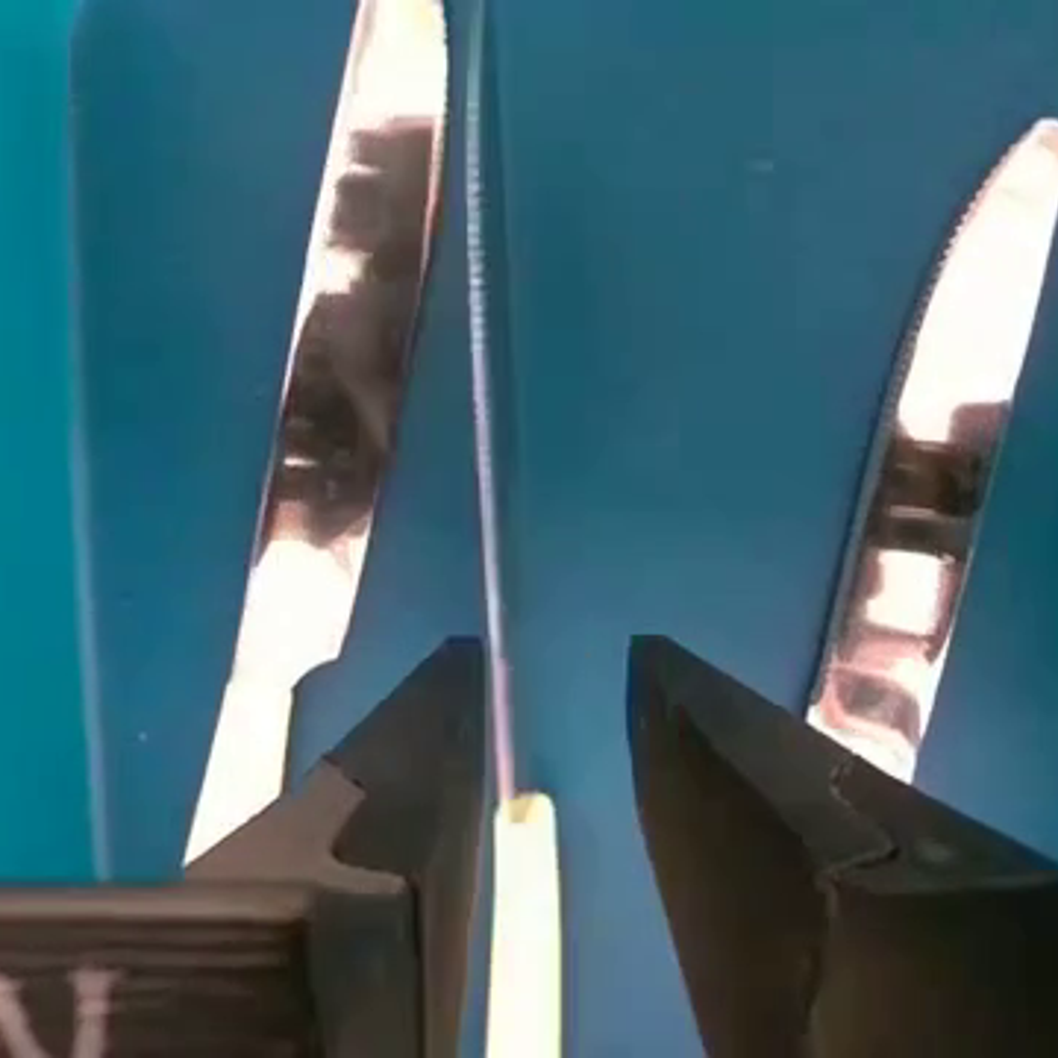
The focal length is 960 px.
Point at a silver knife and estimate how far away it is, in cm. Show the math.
Pixel: (965, 354)
Endpoints: (881, 423), (998, 454)
Size in the image = sqrt((998 - 881)**2 + (454 - 423)**2) = 121 px
Physical size ~ 1.7 cm
Distance from the camera = focal length * physical size / size in the image = 960 * 1.7 / 121 = 13.5 cm
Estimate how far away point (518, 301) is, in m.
0.14
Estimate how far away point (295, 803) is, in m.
0.07
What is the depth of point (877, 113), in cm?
12.2
